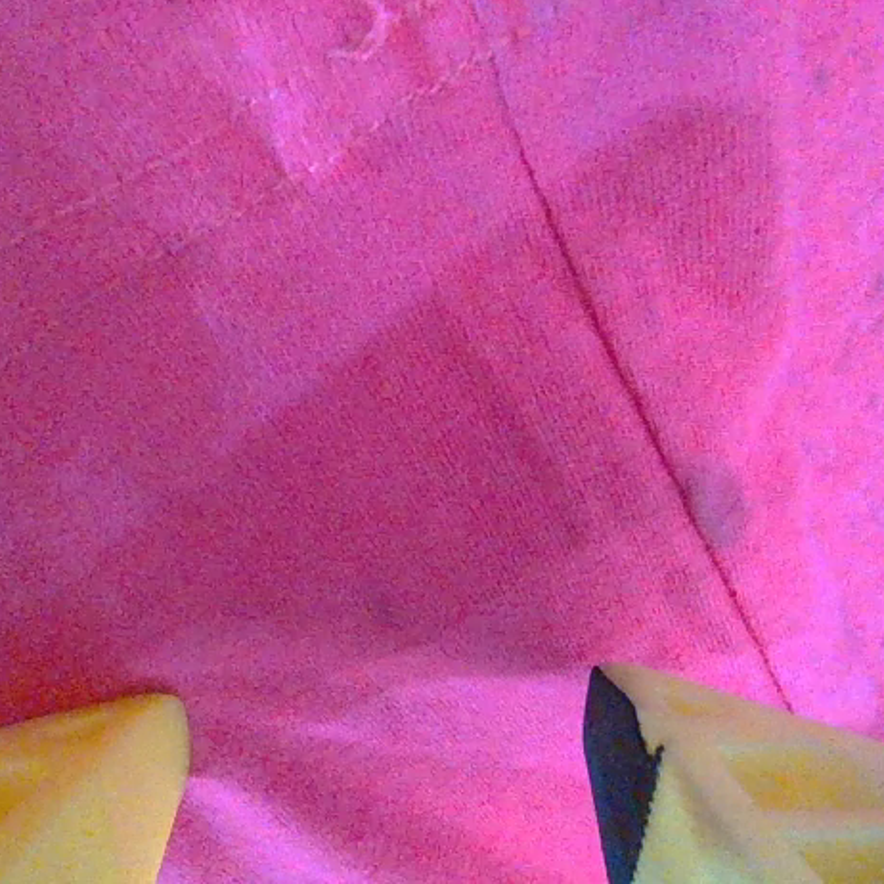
The gripper-frame move from the fingertips to the red fabric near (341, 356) is 4mm left, 44mm up and 6mm forward.
